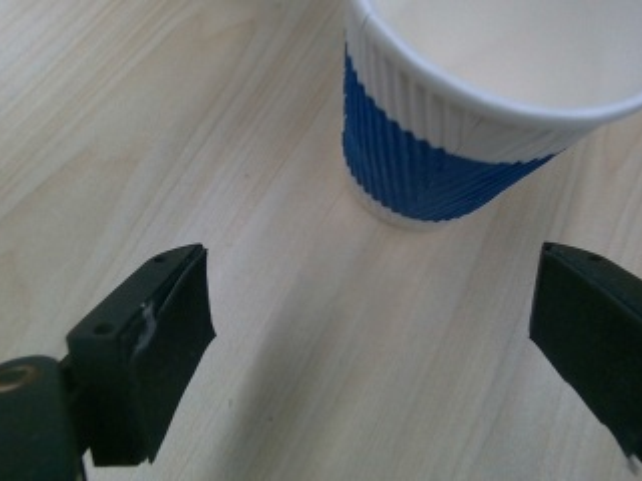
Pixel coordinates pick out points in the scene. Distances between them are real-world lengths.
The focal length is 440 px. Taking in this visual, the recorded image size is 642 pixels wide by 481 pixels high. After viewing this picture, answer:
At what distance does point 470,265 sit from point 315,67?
10.5cm

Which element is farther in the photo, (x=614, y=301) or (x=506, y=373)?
(x=506, y=373)

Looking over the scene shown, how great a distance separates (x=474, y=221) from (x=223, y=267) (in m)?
0.097

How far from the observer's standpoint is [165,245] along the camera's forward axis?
0.516ft

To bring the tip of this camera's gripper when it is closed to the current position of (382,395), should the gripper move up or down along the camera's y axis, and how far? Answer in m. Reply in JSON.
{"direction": "down", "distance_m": 0.045}

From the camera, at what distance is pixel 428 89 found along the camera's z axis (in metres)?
0.087

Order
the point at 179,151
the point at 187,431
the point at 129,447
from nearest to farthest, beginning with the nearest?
the point at 129,447 → the point at 187,431 → the point at 179,151

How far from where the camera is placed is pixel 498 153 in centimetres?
9.7

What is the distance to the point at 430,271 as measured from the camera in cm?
16.1

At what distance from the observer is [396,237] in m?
0.164

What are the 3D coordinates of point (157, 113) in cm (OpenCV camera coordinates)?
(-6.5, -5.1, 17.4)

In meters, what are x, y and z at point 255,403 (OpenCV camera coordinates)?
(-0.021, 0.053, 0.142)

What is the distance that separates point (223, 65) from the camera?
7.22 inches

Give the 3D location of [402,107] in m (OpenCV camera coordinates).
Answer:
(0.018, -0.030, 0.098)

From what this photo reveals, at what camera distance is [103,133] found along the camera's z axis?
17.0 cm

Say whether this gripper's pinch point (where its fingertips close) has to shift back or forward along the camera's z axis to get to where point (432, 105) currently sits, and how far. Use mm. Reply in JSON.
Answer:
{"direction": "back", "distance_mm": 24}

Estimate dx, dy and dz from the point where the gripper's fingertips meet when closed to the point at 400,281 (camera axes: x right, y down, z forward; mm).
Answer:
(17, 7, 45)

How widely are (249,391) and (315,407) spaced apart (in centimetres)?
2.2

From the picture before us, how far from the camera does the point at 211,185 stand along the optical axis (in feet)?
0.544

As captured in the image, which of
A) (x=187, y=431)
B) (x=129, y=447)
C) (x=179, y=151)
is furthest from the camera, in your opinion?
(x=179, y=151)

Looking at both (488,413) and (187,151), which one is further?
(187,151)

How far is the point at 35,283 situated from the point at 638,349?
16.9 cm

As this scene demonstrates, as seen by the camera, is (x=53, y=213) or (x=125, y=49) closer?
(x=53, y=213)

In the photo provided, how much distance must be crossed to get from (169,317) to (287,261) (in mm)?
83

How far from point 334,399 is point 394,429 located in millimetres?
22

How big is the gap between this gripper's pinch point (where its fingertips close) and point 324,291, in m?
0.045

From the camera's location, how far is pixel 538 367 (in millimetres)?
152
